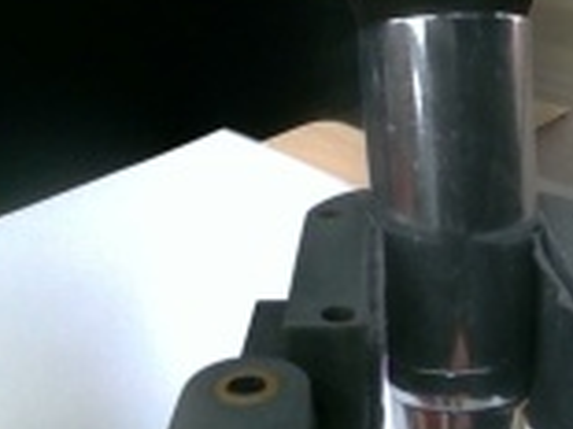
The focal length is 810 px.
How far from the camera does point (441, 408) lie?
8.2 cm

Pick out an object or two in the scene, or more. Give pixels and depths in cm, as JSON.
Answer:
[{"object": "brush", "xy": [445, 116], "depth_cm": 7.3}]

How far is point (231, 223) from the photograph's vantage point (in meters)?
0.531

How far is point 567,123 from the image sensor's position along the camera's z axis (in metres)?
2.002

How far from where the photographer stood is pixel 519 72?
0.074 meters

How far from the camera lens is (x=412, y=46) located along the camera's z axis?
73 millimetres

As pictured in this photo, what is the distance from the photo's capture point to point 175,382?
39.7cm

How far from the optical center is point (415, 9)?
0.074 m

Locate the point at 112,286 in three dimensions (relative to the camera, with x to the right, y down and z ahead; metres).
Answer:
(-0.100, 0.042, 0.485)

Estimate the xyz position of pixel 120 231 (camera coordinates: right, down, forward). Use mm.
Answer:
(-107, 11, 543)

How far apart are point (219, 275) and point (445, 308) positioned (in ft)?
1.326

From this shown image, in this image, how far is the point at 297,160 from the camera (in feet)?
1.970
